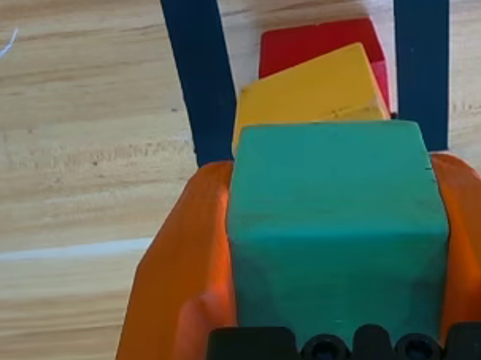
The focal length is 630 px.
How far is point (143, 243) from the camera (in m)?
0.277
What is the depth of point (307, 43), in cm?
21.7
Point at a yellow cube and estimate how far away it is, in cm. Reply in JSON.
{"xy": [332, 88], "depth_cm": 16.9}
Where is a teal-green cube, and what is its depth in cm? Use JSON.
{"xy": [335, 206], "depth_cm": 11.4}
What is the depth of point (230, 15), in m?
0.224
